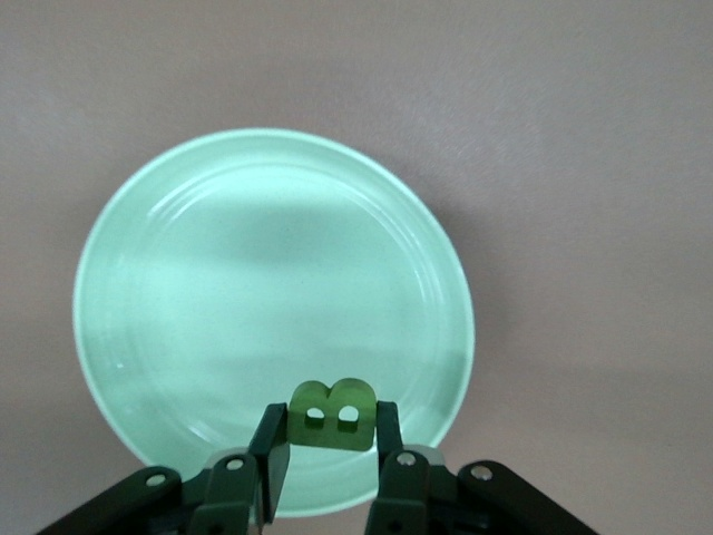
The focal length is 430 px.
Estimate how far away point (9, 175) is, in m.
0.23
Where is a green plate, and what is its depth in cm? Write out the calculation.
Position in the image: (263, 262)
Edge pixels: (74, 322), (461, 271)
Apparent span = √((461 - 74)² + (322 - 271)²) = 390 px
Real span ≈ 19.4 cm
Distance from the camera = focal length × real span / apparent span = 430 × 19.4 / 390 = 21.4 cm
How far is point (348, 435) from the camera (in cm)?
14.8
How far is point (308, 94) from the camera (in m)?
0.21
